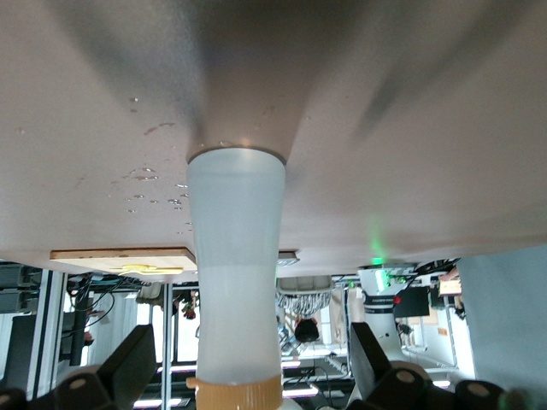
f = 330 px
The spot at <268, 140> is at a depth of 206mm.
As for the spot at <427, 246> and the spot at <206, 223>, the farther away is the spot at <427, 246>.
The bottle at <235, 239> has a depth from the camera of 205mm.
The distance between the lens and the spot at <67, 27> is 114mm.
